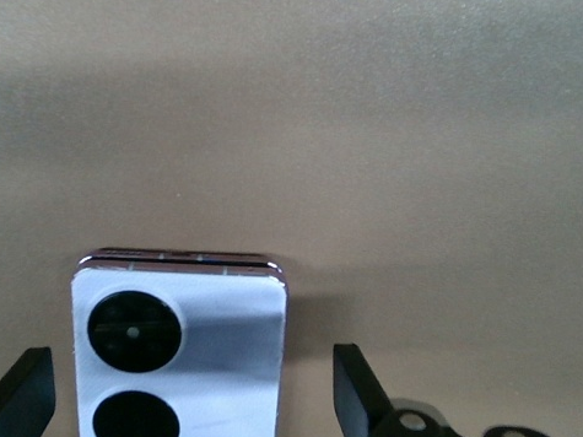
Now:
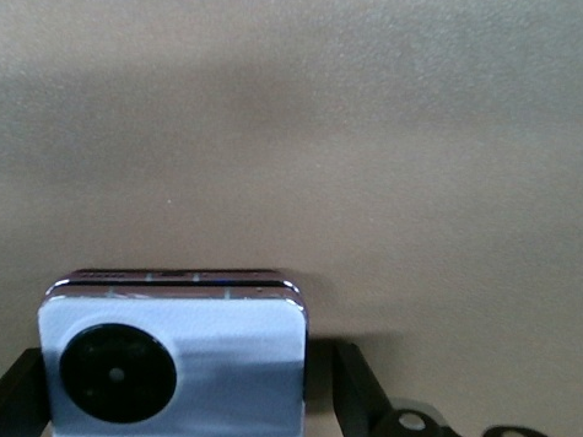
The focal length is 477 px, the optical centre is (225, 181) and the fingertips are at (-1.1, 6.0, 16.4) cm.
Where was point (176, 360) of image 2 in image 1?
[181, 322]
